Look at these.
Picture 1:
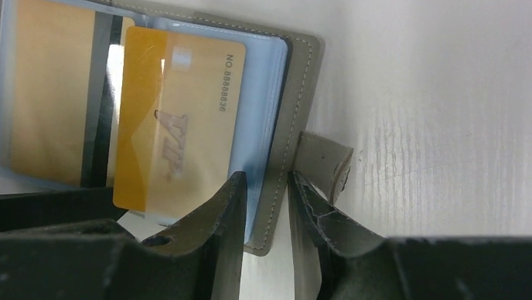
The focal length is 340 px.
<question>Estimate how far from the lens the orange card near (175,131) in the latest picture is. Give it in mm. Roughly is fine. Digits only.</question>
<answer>151</answer>
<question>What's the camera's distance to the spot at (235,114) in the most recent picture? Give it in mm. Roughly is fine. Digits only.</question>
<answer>144</answer>
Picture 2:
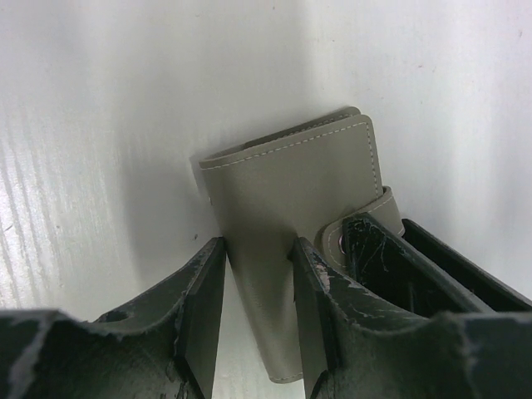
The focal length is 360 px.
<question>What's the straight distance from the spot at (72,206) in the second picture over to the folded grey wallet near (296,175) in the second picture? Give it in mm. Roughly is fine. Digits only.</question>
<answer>86</answer>
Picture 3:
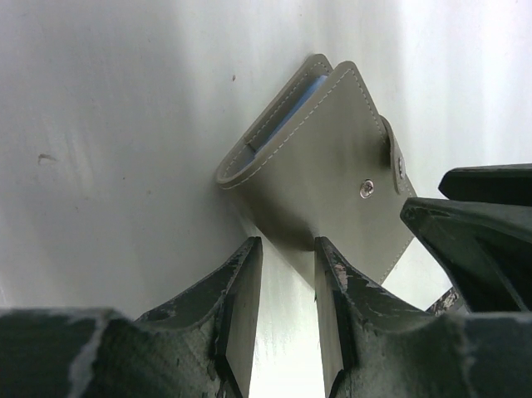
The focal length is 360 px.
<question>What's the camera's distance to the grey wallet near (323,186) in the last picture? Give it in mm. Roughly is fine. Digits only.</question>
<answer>148</answer>
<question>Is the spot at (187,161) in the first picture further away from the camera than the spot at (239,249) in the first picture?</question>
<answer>Yes</answer>
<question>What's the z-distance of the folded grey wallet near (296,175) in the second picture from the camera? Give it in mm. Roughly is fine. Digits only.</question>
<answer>148</answer>
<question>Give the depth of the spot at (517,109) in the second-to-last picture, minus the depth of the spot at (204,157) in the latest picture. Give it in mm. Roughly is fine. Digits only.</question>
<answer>75</answer>
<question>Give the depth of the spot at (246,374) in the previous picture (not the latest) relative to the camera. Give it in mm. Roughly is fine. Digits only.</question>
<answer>165</answer>
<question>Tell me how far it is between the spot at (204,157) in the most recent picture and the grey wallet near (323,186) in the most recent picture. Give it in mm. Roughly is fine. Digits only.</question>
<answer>49</answer>
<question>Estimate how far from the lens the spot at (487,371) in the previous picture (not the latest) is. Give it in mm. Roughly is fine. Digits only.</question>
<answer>30</answer>
